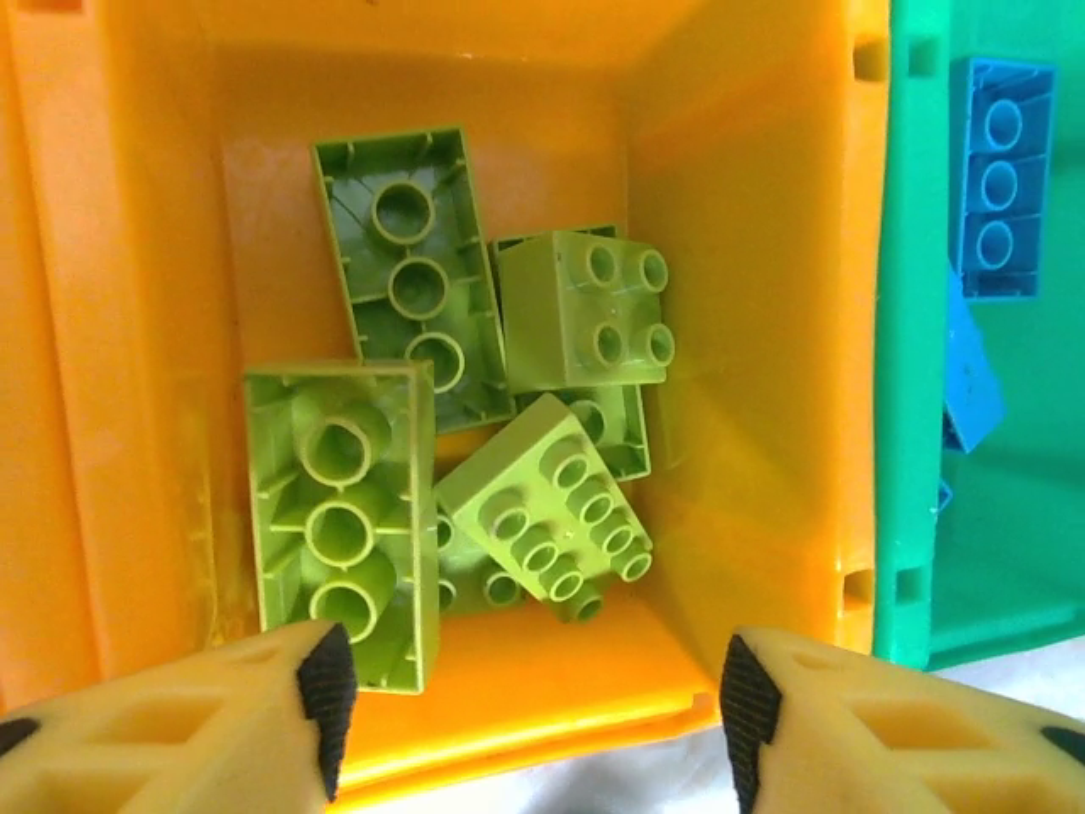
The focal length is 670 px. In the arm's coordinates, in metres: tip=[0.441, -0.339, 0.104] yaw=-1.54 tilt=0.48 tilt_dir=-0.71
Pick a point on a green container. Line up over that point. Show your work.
Green container: at (907, 340)
Spot straight below the gripper: (444, 533)
Gap right in the image ≈ 0.066 m
Gap up in the image ≈ 0.044 m
Image right, in the arm's axes = (cos(yaw), sin(yaw)) = (cos(-1.54), sin(-1.54)) = (0.031, -1.000)
Image up, in the arm's axes = (-sin(yaw), cos(yaw)) = (1.000, 0.031)
Move = gap right × image right + gap up × image up = 0.066 × (0.031, -1.000) + 0.044 × (1.000, 0.031) = (0.046, -0.065) m
Target = tip + move = (0.441, -0.339) + (0.046, -0.065) = (0.487, -0.404) m
Distance to move = √(0.046² + (-0.065)²) = 0.080 m
Lined up before the move (within 0.02 m)? 0.080 ≥ 0.02, so no
